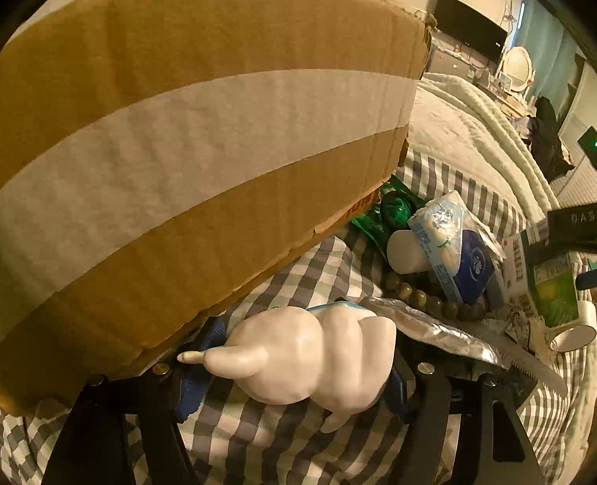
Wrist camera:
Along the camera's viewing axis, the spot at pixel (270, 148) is 6.3 cm out.
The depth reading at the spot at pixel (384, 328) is 8.0 cm.
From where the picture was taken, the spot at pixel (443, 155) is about 23.1 cm away.
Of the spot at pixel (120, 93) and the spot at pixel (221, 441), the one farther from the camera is the spot at pixel (221, 441).
